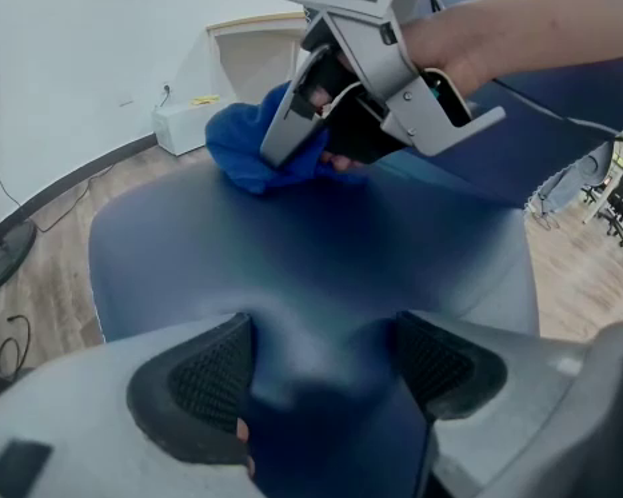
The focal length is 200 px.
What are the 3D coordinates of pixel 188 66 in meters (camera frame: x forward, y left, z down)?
(0.916, 0.878, -1.191)

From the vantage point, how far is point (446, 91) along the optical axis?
0.08 metres

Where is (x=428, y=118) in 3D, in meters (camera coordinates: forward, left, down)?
(0.092, -0.070, -0.076)

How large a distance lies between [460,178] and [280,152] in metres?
0.26

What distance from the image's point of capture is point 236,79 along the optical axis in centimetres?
125.5

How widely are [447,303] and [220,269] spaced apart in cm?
15.4

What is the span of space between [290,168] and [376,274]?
4.37 inches

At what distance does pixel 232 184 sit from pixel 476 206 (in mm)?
278

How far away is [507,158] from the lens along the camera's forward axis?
0.17 metres

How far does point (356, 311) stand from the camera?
0.12 meters

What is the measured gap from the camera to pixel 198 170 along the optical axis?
0.635 ft

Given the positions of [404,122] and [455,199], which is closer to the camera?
[404,122]

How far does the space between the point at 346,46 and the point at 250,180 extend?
13.0cm

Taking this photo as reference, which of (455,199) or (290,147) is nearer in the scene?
(290,147)

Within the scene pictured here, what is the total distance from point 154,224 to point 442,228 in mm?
252

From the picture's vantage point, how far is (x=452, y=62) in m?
0.07

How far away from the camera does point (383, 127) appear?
11.2 cm

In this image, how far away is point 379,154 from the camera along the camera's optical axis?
15.8cm

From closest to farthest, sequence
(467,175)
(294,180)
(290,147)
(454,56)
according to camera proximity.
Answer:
(454,56) < (290,147) < (294,180) < (467,175)

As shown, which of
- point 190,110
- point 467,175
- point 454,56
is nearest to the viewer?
point 454,56

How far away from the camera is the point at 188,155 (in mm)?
1040

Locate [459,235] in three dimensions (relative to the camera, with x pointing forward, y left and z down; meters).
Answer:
(0.163, -0.140, -0.009)

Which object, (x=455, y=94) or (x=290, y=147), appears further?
(x=290, y=147)
